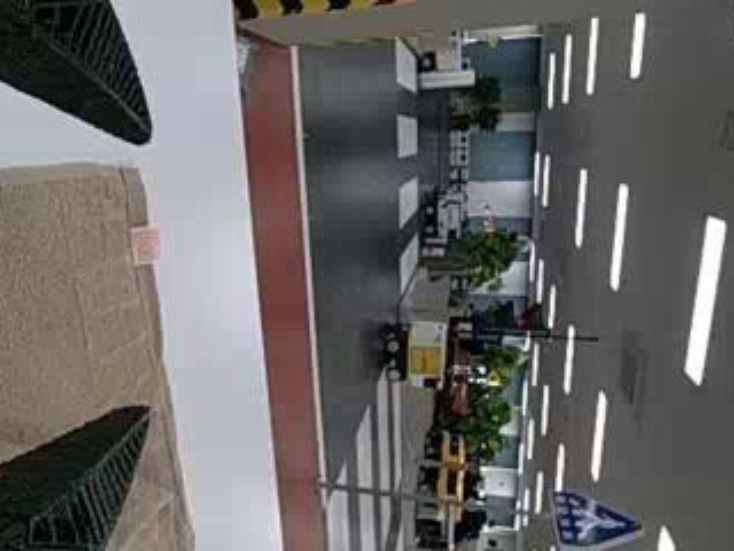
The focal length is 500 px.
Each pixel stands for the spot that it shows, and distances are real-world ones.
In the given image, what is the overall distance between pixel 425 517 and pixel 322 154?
6.472 meters

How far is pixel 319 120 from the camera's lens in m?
3.392

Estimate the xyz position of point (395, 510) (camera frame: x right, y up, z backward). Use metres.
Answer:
(0.381, -3.179, -6.716)

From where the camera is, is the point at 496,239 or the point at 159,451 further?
the point at 496,239

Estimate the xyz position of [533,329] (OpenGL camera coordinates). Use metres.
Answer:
(2.161, -0.703, -6.550)

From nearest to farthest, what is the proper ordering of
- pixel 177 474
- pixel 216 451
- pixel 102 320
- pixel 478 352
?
pixel 102 320
pixel 177 474
pixel 216 451
pixel 478 352

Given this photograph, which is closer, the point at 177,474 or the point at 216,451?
the point at 177,474

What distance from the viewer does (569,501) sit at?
3.138 m

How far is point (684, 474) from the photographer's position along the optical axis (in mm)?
4017

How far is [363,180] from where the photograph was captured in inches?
185.32

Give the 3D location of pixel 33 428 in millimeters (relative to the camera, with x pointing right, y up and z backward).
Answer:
(-186, -85, -268)

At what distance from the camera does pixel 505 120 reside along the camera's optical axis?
1263.9 cm

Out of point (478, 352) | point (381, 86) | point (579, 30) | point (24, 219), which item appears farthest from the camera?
point (478, 352)

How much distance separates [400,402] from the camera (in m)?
6.896

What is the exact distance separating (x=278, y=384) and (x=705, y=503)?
10.667 ft

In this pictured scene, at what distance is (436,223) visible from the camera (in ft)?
31.720

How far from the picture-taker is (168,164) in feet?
1.280

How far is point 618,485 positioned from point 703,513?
2.277m

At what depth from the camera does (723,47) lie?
11.671ft

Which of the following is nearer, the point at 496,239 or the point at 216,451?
the point at 216,451

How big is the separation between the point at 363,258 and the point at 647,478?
3448 millimetres

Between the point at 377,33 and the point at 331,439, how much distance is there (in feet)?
9.346

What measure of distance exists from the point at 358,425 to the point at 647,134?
162.11 inches
